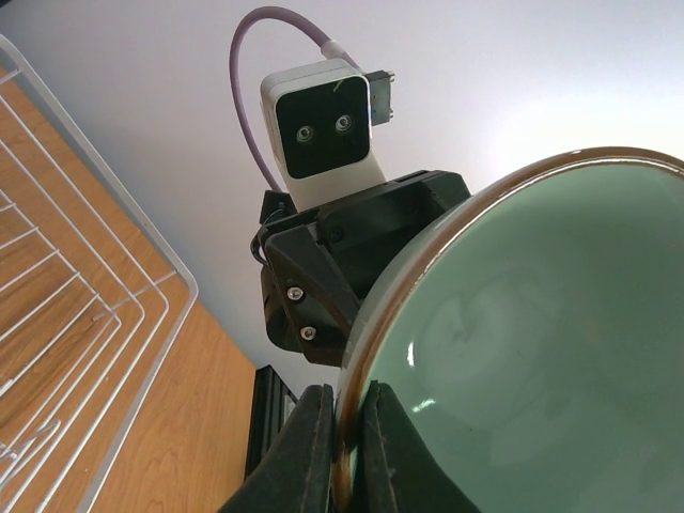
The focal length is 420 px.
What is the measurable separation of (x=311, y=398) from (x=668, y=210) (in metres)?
0.104

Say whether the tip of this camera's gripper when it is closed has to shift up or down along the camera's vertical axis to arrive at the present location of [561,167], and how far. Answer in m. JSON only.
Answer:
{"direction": "up", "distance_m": 0.055}

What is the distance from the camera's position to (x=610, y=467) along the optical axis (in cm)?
13.3

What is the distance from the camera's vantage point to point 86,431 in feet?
1.274

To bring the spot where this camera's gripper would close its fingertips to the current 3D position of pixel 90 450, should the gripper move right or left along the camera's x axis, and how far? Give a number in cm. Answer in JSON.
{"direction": "left", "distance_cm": 23.1}

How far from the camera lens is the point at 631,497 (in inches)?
5.06

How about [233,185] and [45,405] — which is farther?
[233,185]

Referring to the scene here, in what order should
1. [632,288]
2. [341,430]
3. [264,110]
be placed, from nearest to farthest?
[341,430], [632,288], [264,110]

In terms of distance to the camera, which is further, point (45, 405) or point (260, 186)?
point (260, 186)

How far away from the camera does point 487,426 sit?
5.40 inches

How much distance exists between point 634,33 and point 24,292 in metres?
0.896

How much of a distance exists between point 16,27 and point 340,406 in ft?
2.479

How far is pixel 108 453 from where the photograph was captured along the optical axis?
1.307 feet

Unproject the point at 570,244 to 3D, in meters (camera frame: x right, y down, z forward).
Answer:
(0.070, -0.004, 0.126)

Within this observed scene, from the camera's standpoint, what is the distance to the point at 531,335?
0.140 meters

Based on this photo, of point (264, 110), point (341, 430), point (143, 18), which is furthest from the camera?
point (143, 18)

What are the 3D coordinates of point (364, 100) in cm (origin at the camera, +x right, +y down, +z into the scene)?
(1.1, -6.8, 18.1)

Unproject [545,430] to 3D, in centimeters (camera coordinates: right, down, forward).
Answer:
(6.9, 5.8, 13.8)

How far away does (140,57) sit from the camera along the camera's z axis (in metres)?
0.609

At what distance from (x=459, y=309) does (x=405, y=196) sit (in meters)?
0.082

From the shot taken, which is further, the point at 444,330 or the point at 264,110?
the point at 264,110

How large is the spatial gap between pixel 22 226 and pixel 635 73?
2.933 feet

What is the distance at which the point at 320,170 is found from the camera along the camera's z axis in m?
0.196

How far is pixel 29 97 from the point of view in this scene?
56.7 cm

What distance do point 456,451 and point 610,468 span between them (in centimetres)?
5.0

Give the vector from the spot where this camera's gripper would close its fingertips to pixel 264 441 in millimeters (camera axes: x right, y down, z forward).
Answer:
(-121, 263, 580)

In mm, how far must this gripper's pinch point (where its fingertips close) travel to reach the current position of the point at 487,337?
65
